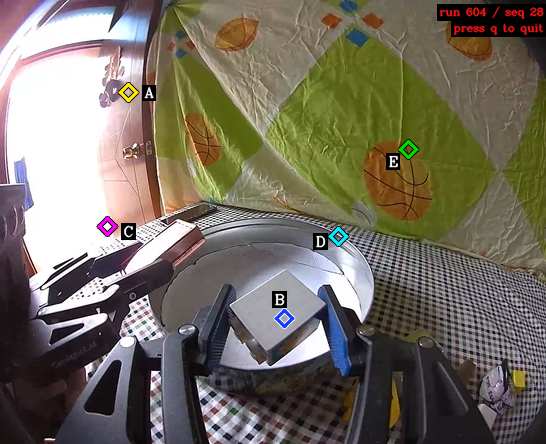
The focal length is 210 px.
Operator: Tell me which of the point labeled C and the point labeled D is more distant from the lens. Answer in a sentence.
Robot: The point labeled C is further away.
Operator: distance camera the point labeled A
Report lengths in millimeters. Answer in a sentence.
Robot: Its depth is about 560 mm.
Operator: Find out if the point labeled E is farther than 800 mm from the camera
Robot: no
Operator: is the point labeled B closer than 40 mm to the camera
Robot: no
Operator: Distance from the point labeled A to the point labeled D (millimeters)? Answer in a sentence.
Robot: It's about 964 mm.
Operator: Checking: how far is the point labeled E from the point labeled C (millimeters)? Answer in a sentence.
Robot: I'd say 1751 mm.
